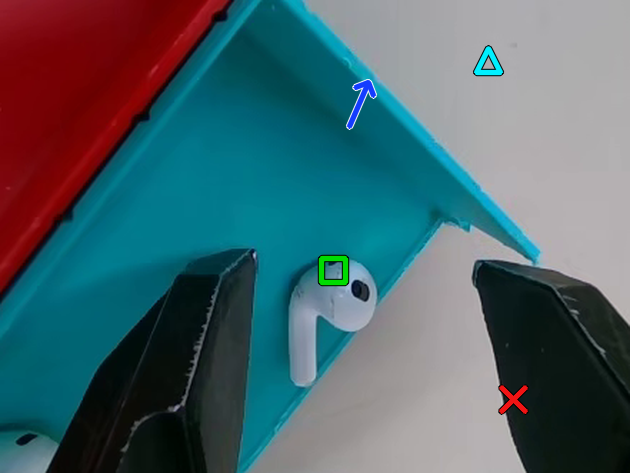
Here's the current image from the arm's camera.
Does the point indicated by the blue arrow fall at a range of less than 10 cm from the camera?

yep

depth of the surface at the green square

11.4 cm

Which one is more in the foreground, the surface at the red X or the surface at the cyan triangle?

the surface at the red X

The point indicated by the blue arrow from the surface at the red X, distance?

5.4 cm

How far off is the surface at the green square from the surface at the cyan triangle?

5.8 cm

